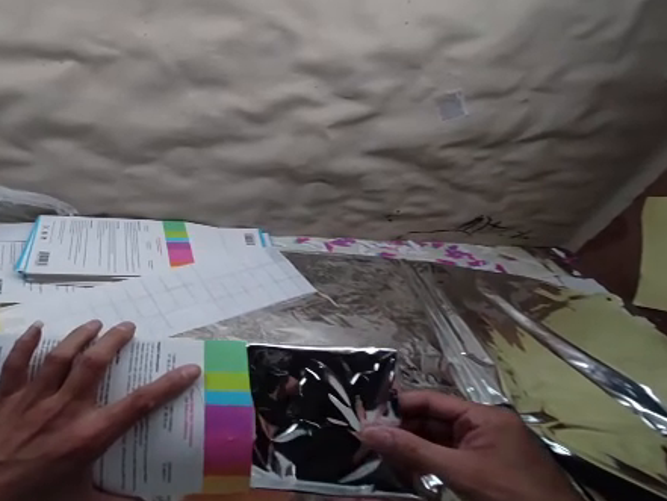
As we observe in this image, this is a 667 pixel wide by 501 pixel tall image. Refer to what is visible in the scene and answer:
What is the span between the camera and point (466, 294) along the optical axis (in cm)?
70.1

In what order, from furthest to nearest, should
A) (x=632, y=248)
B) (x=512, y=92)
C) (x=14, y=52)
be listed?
1. (x=632, y=248)
2. (x=512, y=92)
3. (x=14, y=52)

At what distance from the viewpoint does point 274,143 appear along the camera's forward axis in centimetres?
56.4

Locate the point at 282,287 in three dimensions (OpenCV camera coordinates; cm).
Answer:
(-6.6, 5.9, 60.0)

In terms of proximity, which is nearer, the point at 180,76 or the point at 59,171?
the point at 180,76

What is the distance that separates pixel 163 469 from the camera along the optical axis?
309 millimetres

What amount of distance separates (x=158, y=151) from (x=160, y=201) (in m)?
0.099

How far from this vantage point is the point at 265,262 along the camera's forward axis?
0.623 meters

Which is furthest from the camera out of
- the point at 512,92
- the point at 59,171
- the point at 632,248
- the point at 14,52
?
the point at 632,248

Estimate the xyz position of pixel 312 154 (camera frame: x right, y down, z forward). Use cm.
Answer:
(-2.8, -15.7, 59.2)

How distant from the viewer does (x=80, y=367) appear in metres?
0.285

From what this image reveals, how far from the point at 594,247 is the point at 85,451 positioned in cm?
81.3

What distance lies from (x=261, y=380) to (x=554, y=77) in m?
0.542

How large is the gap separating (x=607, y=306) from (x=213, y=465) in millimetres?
586

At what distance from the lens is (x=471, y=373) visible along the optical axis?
0.560 meters

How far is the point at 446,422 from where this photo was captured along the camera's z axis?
0.376m

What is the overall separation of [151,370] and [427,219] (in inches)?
21.64

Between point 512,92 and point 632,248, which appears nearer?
point 512,92

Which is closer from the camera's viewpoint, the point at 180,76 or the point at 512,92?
the point at 180,76

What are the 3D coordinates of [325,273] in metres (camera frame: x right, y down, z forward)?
(-0.016, 0.040, 0.667)

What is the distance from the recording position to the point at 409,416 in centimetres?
38.7

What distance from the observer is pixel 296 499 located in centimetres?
43.3

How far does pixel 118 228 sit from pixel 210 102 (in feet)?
0.801
